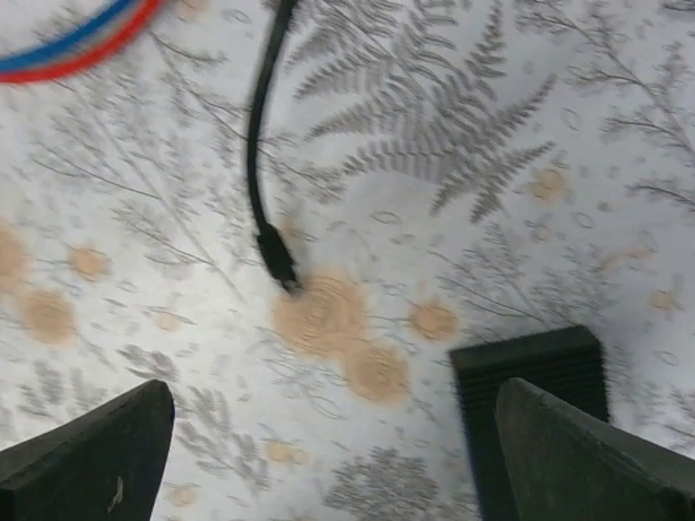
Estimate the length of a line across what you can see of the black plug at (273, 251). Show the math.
Actual size ≈ 3.7 cm
Edges: (260, 227), (297, 295)
Size in pixels = √((297 − 260)² + (295 − 227)²) = 77 px
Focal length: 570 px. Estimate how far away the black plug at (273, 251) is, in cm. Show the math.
Depth = focal length × actual size ÷ size in pixels = 570 × 3.7 ÷ 77 = 27.4 cm
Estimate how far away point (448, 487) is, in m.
0.301
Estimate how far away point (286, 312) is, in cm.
28.3
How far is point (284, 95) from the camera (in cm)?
25.6
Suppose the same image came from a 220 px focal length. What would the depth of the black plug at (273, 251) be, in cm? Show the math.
Depth = focal length × actual size ÷ size in pixels = 220 × 3.7 ÷ 77 = 10.6 cm
